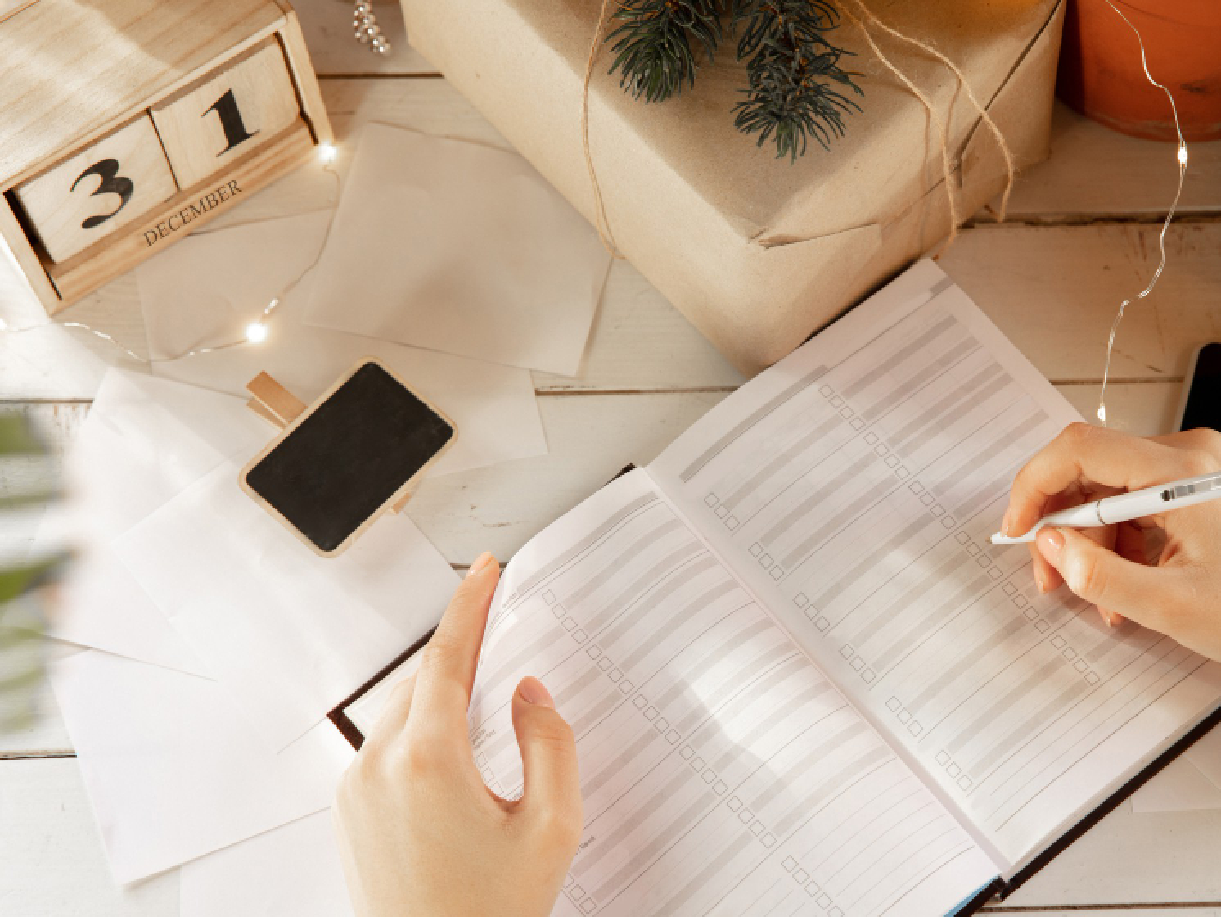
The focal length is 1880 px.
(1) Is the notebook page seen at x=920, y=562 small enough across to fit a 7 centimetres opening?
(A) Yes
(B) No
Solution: (B)
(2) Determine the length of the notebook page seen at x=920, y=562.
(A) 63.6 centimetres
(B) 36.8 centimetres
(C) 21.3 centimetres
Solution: (C)
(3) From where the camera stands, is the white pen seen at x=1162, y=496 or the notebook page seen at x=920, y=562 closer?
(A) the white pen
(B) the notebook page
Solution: (A)
